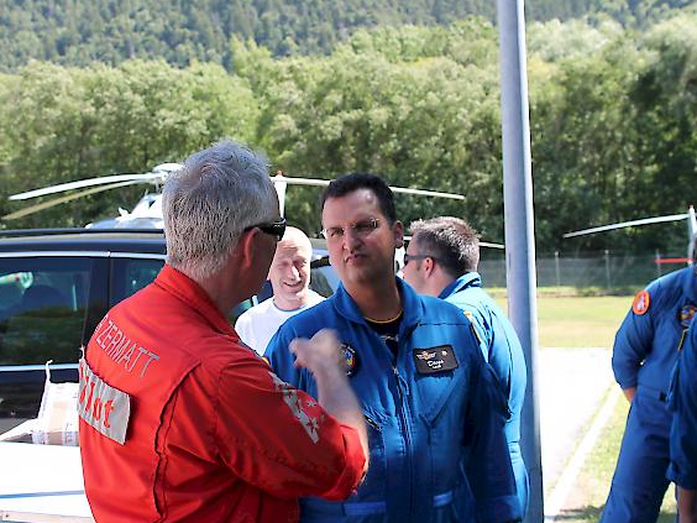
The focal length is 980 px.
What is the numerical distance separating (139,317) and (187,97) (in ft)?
192

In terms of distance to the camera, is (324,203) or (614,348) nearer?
(324,203)

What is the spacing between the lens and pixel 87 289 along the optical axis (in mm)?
5770

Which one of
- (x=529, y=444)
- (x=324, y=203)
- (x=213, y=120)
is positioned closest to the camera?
(x=324, y=203)

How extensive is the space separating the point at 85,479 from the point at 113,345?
316mm

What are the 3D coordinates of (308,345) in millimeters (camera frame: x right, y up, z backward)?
(-84, -176, -2045)

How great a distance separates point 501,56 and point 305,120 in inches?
2000

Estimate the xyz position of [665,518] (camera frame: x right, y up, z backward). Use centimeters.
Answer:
(220, -179, -682)

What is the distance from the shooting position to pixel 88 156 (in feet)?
185

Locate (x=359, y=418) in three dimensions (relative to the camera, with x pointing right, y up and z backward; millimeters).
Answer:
(22, -327, -2040)

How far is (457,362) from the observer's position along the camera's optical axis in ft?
9.75

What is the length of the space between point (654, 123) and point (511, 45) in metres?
48.2

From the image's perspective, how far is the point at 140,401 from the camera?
1.88m

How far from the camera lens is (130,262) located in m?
5.72

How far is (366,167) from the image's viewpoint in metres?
54.2

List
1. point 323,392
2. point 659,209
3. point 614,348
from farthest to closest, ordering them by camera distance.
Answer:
point 659,209 → point 614,348 → point 323,392

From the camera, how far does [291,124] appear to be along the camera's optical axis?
177ft

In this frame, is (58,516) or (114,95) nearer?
(58,516)

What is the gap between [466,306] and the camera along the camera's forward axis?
158 inches

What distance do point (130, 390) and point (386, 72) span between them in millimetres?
55623

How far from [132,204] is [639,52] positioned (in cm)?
2776

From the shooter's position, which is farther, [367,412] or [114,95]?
[114,95]

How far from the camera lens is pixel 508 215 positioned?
4.47 metres
